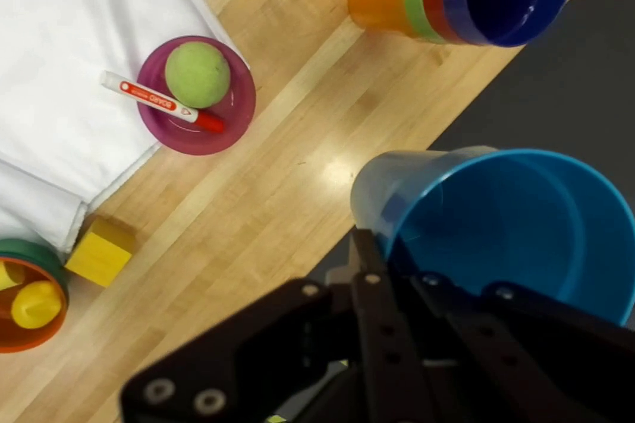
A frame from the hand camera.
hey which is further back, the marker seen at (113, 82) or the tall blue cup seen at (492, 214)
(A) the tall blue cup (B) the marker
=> B
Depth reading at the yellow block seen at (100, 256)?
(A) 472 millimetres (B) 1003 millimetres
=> A
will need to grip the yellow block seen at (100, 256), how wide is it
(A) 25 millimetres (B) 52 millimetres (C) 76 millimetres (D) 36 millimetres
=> B
